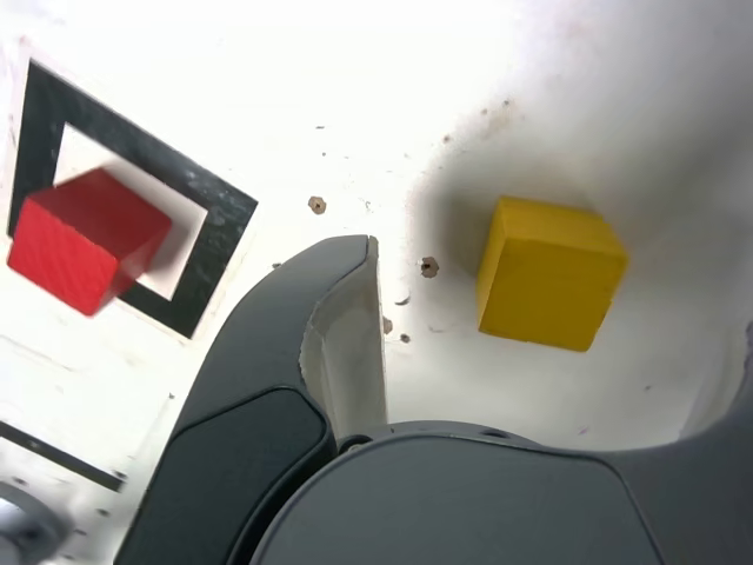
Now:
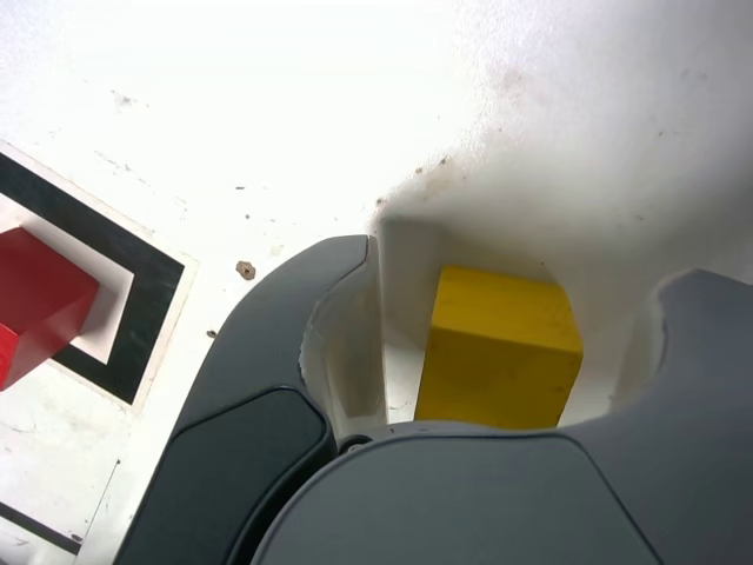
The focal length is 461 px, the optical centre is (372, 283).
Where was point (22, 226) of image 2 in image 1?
[102, 167]
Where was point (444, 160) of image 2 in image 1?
[506, 101]
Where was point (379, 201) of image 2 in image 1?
[446, 139]
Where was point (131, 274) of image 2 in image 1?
[204, 211]
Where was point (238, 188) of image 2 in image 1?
[317, 128]
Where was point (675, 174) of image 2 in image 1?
[704, 115]
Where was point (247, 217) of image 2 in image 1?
[323, 155]
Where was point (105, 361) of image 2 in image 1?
[169, 298]
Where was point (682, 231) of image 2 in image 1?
[706, 164]
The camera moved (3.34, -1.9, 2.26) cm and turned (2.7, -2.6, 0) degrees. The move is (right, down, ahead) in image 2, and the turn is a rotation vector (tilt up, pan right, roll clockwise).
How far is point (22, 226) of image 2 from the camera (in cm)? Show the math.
In image 1: (102, 167)
Lens distortion: small
Without the rotation = (102, 167) rotated by (-2.7, 2.6, 0) degrees = (132, 192)
Disparity in x = 132 - 22 = 110 px
Pixels from centre = 132 - 372 = -240 px
Depth = (focal length · move right - pixels from centre · move ahead) / disparity = (461 · 3.34 - (-240) · 2.26) / 110 = (1539.74 - (-542.4)) / 110 = 2082.14 / 110 = 18.9 cm
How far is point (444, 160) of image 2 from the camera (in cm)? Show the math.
In image 1: (506, 101)
Lens distortion: small
Without the rotation = (506, 101) rotated by (-2.7, 2.6, 0) degrees = (526, 123)
Disparity in x = 526 - 444 = 82 px
Pixels from centre = 526 - 372 = 154 px
Depth = (focal length · move right - pixels from centre · move ahead) / disparity = (461 · 3.34 - 154 · 2.26) / 82 = (1539.74 - 348.04) / 82 = 1191.7 / 82 = 14.5 cm
